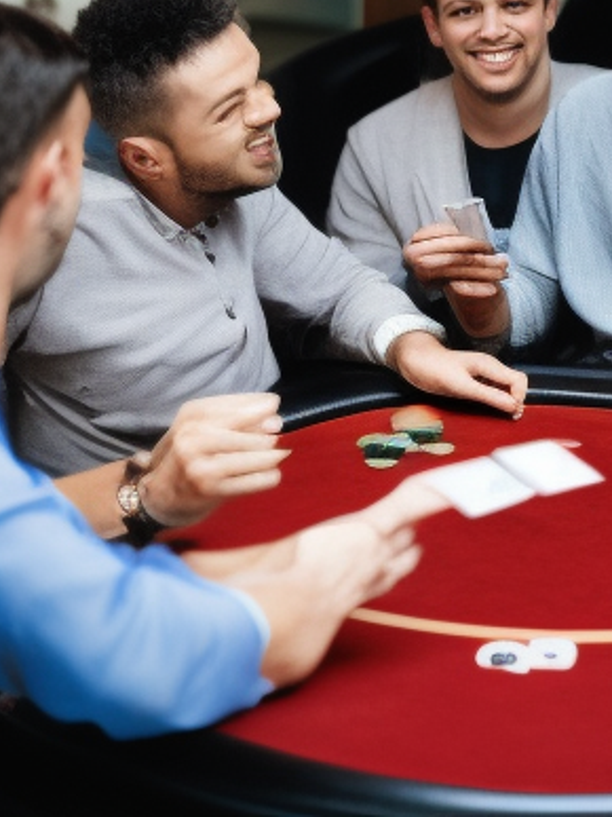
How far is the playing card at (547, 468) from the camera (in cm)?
195.7
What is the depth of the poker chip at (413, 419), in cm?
249.8
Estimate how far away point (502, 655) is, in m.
1.720
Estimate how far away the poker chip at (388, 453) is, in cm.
234.4
